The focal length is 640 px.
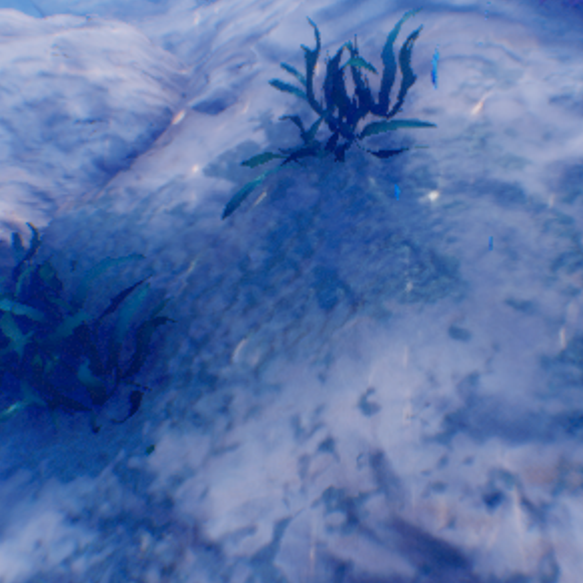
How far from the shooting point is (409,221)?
5058mm

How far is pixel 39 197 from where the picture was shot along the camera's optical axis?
6793mm

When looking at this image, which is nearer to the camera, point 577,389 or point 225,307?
point 577,389

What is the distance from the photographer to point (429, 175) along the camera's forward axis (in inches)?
210

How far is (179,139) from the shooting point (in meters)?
6.99

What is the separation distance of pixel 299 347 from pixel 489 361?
1391mm

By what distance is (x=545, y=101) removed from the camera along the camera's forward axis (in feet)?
18.5

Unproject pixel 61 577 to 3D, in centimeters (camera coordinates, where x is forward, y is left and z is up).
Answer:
(477, 154, -193)

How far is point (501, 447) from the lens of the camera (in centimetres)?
405

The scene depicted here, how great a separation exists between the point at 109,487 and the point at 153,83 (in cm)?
486

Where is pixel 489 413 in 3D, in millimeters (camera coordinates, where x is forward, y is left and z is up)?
(4157, -1308, -783)

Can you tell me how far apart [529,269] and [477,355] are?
2.63 ft

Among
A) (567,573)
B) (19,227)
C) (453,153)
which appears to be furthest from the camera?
(19,227)

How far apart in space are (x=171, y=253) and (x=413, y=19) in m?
3.62

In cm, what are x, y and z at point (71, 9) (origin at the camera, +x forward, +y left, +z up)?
(1109, 376, 492)

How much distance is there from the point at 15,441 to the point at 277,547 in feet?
7.82

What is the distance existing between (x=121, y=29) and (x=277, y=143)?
373cm

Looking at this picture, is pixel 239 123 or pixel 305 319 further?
pixel 239 123

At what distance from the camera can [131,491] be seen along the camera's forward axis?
487cm

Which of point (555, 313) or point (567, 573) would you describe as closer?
point (567, 573)

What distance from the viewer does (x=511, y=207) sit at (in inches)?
194

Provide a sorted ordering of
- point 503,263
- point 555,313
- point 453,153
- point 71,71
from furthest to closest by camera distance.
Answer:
1. point 71,71
2. point 453,153
3. point 503,263
4. point 555,313

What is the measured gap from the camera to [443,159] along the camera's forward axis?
542 centimetres
